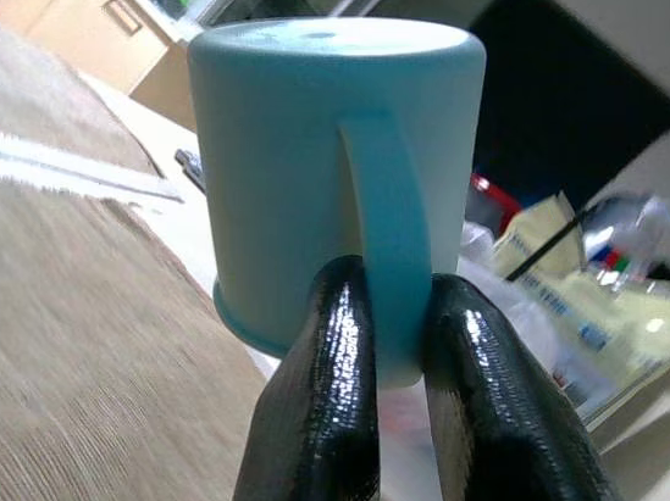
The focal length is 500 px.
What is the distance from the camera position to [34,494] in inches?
5.07

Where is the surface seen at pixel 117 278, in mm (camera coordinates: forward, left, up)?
(240, 104, -13)

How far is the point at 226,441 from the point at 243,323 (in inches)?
3.25

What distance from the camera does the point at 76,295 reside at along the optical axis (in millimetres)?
206

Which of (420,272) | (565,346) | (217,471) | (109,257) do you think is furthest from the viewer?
(565,346)

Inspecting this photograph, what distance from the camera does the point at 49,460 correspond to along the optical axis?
5.47 inches

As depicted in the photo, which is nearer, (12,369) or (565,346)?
(12,369)

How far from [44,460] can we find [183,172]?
37.6cm

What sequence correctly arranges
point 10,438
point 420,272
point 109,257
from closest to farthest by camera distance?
point 420,272
point 10,438
point 109,257

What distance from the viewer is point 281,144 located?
0.350ft

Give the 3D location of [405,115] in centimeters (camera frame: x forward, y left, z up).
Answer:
(10.2, -1.4, 2.8)

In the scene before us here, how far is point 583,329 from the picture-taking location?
34.7 centimetres

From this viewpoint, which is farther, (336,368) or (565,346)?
(565,346)

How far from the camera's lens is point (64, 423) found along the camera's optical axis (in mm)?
152

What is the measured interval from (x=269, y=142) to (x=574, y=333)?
315mm

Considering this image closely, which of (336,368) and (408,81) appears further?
(408,81)

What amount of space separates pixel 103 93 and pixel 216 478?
416 mm

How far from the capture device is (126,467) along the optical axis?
0.15 metres

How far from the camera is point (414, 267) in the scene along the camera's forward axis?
8.7 cm

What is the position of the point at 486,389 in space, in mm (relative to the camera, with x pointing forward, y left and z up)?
(63, -20, -18)

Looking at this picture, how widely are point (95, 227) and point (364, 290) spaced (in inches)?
8.93

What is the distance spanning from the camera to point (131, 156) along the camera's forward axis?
40.1cm

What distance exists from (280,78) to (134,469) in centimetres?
12.9
